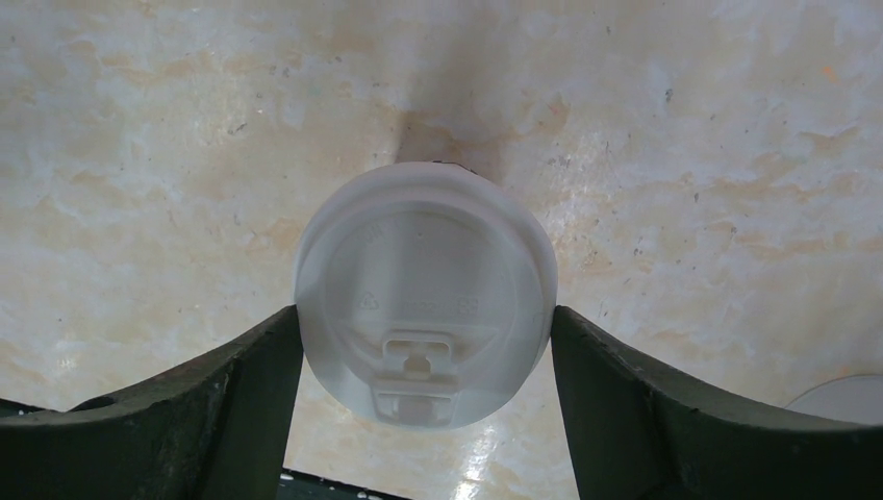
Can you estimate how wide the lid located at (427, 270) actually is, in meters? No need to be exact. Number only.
0.08
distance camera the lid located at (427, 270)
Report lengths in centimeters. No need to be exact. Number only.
13
